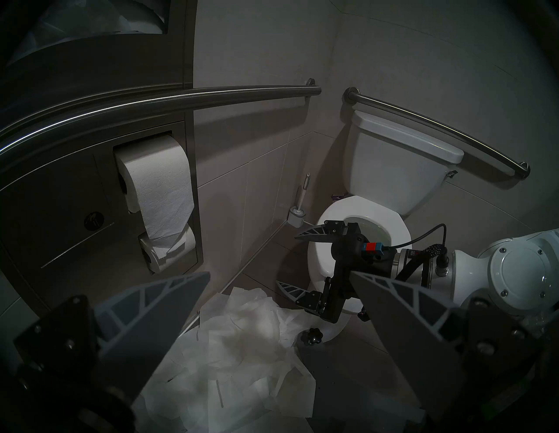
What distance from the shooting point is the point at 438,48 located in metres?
0.689

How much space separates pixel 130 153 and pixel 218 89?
0.210 metres

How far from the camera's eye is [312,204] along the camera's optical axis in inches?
54.15

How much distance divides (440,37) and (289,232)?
1279mm

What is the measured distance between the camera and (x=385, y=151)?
0.837m

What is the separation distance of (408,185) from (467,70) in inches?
22.54

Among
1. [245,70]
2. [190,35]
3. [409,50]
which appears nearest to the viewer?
[190,35]

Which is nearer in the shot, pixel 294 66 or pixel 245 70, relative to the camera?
pixel 245 70

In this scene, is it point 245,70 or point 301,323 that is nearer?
point 245,70

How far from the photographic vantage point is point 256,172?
80.9 centimetres

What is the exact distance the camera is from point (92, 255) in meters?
0.352

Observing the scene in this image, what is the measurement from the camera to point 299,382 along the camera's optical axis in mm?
643

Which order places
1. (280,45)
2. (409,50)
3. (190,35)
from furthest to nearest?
(409,50)
(280,45)
(190,35)

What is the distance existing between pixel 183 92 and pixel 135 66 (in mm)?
89

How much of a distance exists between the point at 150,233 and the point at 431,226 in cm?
129.0

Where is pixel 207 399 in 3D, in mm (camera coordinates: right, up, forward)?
(-229, -582, 584)

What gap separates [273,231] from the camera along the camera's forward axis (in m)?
1.326

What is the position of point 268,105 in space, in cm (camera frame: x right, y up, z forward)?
(-3.3, 37.5, 68.6)

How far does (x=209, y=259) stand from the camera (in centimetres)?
77.7

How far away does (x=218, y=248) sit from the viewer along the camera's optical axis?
2.604 ft

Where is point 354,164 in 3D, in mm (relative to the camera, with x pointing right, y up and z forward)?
(337, 237, 928)

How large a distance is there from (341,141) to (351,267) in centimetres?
100.4

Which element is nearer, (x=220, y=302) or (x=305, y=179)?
(x=220, y=302)
